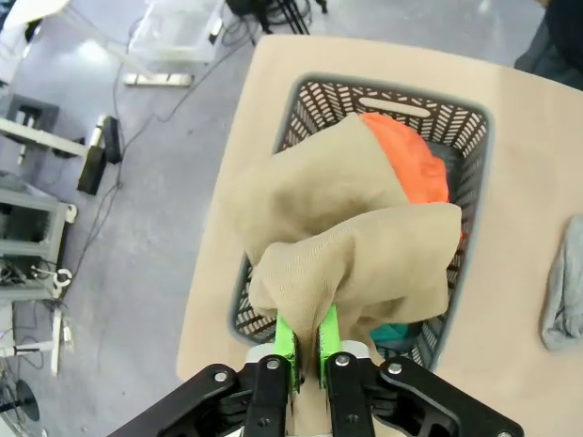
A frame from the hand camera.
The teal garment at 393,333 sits 15.6 in from the camera.
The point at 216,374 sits 3.8 in from the camera.
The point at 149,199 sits 62.8 in from the camera.
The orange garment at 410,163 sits 12.1 in from the camera.
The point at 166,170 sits 62.3 in from the camera.
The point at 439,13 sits 50.0 in from the camera.
